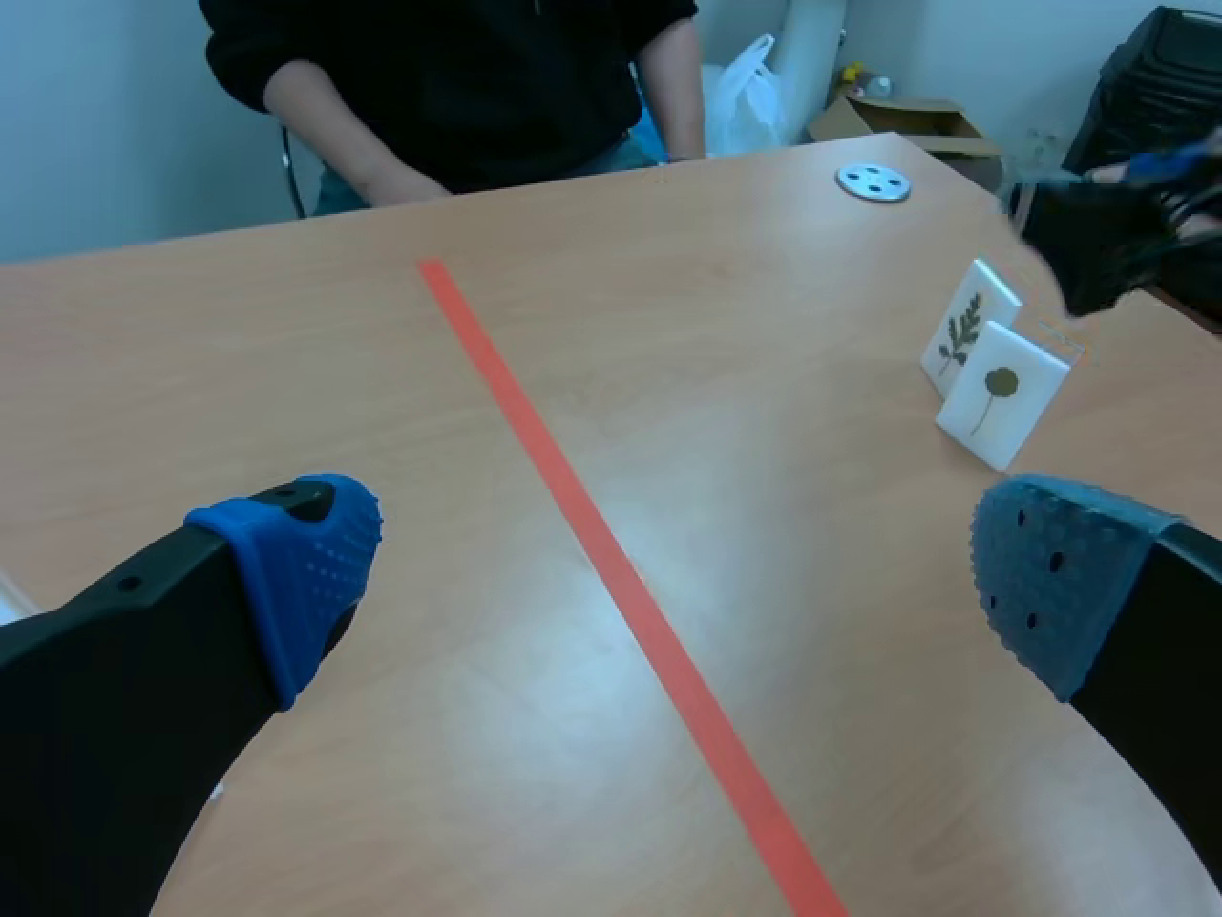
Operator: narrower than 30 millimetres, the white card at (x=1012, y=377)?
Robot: nope
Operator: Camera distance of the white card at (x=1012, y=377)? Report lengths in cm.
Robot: In camera coordinates, the white card at (x=1012, y=377) has a depth of 45.8 centimetres.
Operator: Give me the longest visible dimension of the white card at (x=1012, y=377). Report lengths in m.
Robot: The object referred to as the white card at (x=1012, y=377) is roughly 0.079 metres long.
